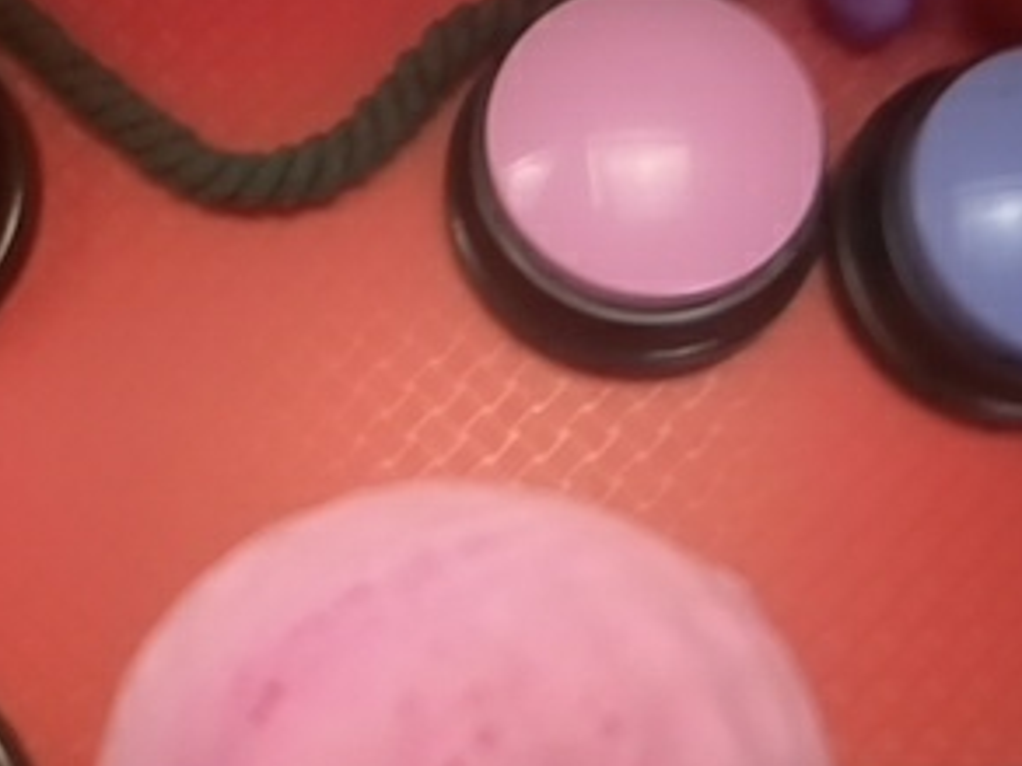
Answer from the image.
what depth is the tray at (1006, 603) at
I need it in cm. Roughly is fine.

26 centimeters

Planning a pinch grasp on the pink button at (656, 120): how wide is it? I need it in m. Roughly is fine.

0.07 meters

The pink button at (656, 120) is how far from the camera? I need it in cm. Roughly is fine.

23 centimeters

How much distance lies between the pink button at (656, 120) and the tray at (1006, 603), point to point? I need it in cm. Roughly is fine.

13 centimeters

